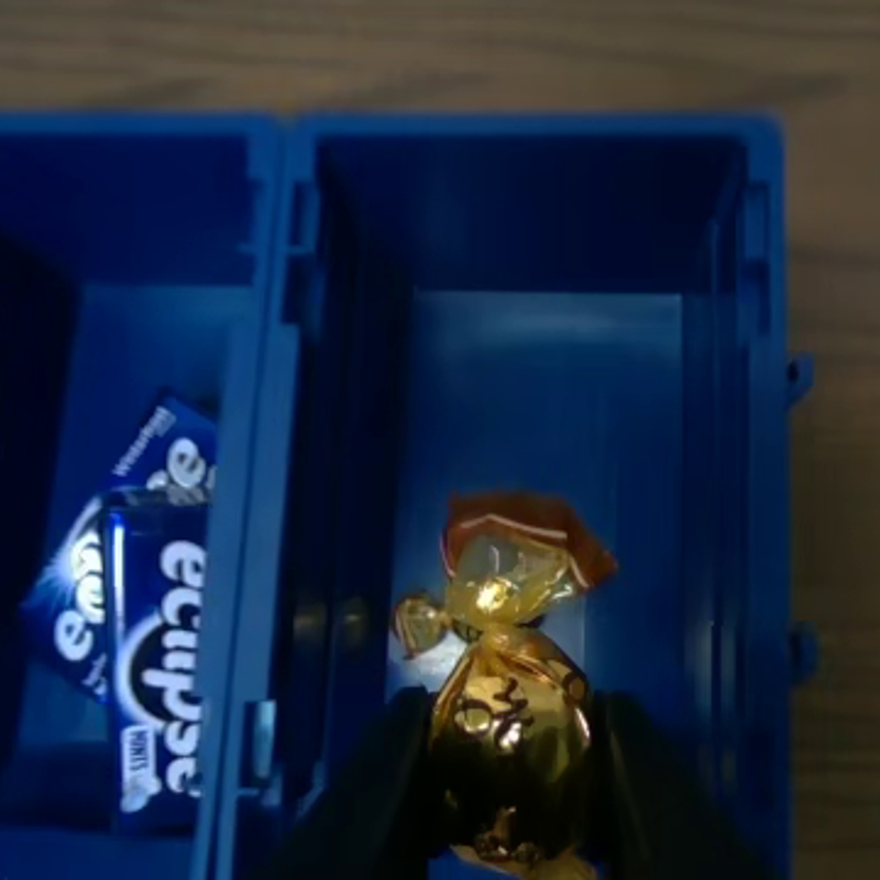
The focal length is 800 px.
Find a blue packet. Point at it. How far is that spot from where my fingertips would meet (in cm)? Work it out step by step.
Where the fingertips would meet: at (533, 693), depth ≈ 9.9 cm
Blue packet: at (157, 517), depth ≈ 19.2 cm
Ahead = object depth - fingertip depth = 19.2 - 9.9 = 9.3 cm
Right of the fingertips ≈ -9.0 cm
Down from the fingertips ≈ -1.4 cm
Straight-line distance = √(ahead² + right² + down²) = √(9.3² + (-9.0)² + (-1.4)²) = 13.0 cm
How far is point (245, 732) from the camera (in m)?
0.139
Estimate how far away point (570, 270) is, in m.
0.222
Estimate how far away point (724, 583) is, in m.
0.162
